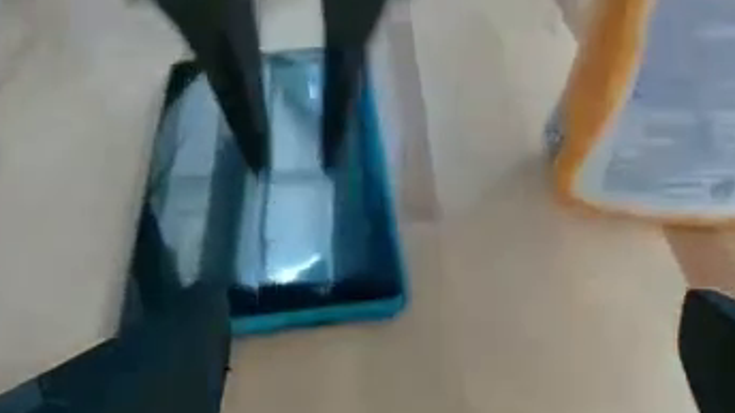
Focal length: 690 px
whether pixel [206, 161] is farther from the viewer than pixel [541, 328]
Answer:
Yes
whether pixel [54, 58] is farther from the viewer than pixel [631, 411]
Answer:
Yes
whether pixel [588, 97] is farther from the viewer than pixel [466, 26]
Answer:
No
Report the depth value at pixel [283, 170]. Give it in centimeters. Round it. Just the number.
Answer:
32
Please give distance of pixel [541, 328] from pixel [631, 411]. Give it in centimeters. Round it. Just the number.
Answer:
4
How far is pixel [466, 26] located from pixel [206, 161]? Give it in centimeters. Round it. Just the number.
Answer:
18
